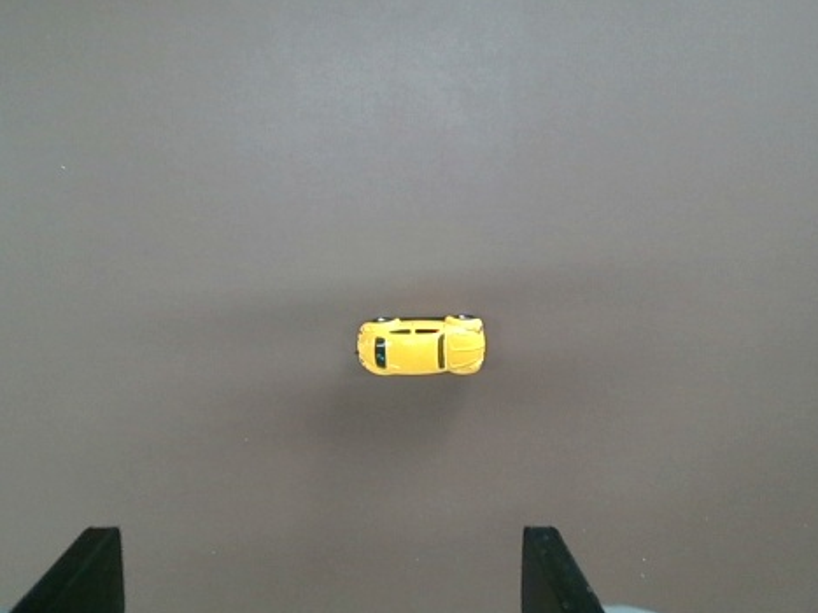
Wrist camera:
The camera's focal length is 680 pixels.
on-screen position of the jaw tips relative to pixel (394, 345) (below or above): below
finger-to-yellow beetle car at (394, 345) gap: 38.7 cm
